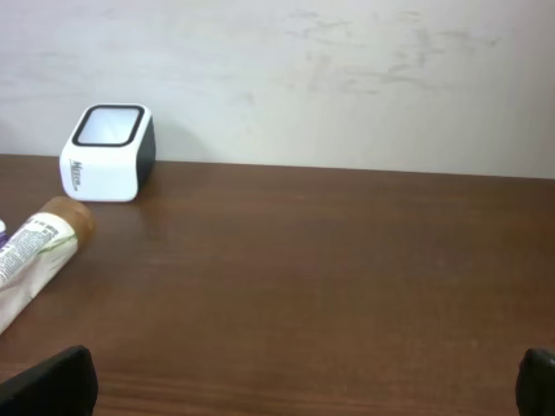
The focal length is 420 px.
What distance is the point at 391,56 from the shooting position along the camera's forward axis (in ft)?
1.804

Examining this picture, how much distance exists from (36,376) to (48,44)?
62.1 cm

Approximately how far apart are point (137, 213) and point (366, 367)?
12.82 inches

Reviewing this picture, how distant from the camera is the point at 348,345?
0.320m

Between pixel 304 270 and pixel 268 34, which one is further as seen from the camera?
pixel 268 34

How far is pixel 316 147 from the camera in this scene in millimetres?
620

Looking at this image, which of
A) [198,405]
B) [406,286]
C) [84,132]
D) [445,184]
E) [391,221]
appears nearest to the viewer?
[198,405]

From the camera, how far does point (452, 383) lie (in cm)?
28.7

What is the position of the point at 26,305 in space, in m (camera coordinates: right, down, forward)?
(-0.209, 0.082, 0.359)

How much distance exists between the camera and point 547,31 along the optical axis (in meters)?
0.518

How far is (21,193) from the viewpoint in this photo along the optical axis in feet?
1.795

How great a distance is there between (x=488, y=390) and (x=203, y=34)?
1.679 ft

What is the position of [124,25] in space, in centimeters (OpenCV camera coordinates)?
(-19.8, -23.9, 56.2)

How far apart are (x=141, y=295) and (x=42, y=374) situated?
306mm

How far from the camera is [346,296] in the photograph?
370mm

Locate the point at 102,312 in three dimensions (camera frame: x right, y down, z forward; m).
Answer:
(-0.145, 0.087, 0.355)

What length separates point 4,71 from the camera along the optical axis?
606 millimetres

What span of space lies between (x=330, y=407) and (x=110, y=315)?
19.4 cm

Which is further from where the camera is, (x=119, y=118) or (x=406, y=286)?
(x=119, y=118)

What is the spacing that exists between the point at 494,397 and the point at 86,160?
47.3cm

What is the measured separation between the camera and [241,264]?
1.360ft

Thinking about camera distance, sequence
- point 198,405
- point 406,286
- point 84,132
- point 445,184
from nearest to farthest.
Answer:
point 198,405
point 406,286
point 84,132
point 445,184

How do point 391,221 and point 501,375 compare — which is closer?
point 501,375
